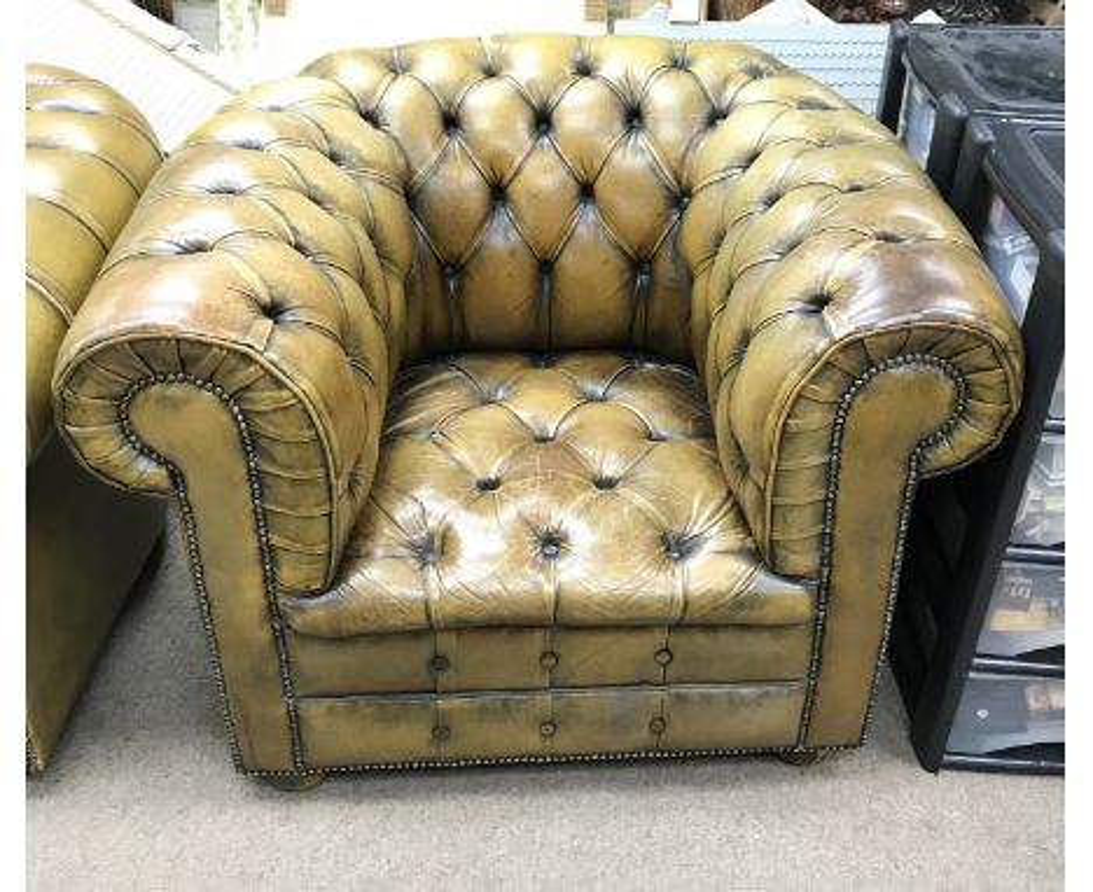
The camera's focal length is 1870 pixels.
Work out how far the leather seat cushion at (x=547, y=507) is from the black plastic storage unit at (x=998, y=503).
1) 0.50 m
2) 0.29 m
1) 0.50 m
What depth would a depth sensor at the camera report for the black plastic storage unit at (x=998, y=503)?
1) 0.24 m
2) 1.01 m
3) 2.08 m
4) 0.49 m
3) 2.08 m
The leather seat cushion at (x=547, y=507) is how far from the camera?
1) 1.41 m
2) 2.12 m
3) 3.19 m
2) 2.12 m
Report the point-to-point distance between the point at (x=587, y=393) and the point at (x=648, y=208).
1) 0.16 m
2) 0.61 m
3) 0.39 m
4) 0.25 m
4) 0.25 m
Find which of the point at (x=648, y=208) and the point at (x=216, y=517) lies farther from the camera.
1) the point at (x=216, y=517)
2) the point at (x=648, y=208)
2) the point at (x=648, y=208)
